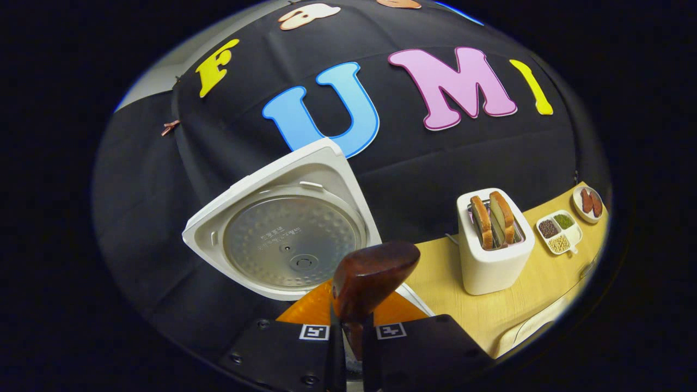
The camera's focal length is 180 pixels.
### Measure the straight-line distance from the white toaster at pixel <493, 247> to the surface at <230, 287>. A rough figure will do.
41 inches.

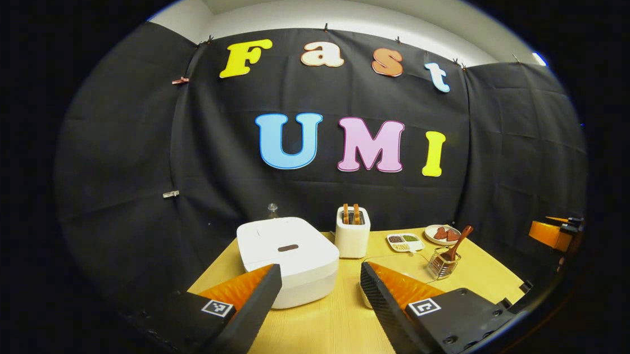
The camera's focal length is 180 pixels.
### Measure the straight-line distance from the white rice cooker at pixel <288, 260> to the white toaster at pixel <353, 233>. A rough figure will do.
12 inches.

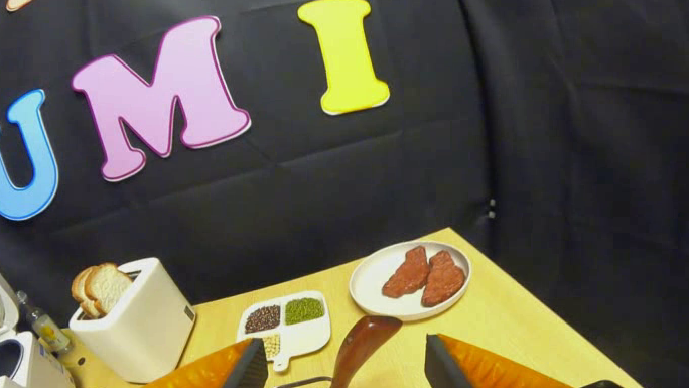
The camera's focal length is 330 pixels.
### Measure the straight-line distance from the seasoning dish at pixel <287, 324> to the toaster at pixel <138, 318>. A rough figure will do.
9 inches.

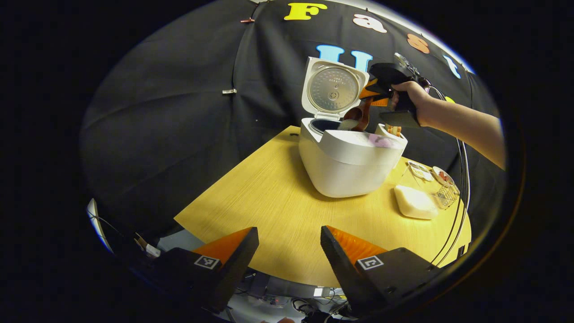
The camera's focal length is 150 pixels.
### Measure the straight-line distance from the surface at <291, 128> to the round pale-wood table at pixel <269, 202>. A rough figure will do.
22 inches.

